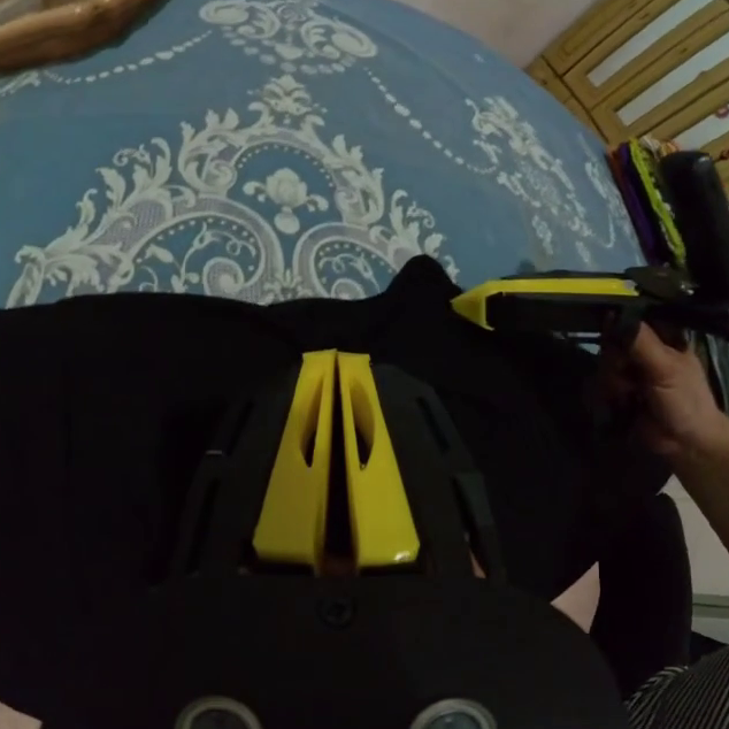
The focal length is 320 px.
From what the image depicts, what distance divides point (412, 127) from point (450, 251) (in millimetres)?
194

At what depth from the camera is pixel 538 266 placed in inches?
16.11

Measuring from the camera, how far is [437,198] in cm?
34.5

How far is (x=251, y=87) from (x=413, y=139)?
0.679ft

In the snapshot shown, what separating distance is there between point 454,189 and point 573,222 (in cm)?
32.1

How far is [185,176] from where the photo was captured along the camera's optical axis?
221mm

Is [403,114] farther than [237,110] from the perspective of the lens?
Yes

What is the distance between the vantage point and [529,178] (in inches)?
18.43

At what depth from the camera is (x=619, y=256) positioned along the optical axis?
1.953 feet

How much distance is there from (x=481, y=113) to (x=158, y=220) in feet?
1.835

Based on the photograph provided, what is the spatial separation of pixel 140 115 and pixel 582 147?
106.4cm

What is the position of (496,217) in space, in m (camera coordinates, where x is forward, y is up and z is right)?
(0.389, 0.194, 0.178)

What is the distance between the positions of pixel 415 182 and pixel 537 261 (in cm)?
21.0

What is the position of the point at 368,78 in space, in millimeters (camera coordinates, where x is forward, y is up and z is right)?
(351, 401, 14)

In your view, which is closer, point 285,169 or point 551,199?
point 285,169

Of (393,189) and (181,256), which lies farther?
(393,189)

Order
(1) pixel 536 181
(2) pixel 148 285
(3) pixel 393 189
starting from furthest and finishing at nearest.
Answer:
1. (1) pixel 536 181
2. (3) pixel 393 189
3. (2) pixel 148 285

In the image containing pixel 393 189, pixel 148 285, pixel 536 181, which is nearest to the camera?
pixel 148 285

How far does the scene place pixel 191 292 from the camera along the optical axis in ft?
0.686

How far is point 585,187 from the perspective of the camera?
60.4cm

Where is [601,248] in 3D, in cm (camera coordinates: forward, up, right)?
(54.9, 23.8, 49.8)

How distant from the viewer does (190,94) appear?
0.235 meters

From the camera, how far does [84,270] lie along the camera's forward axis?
174mm
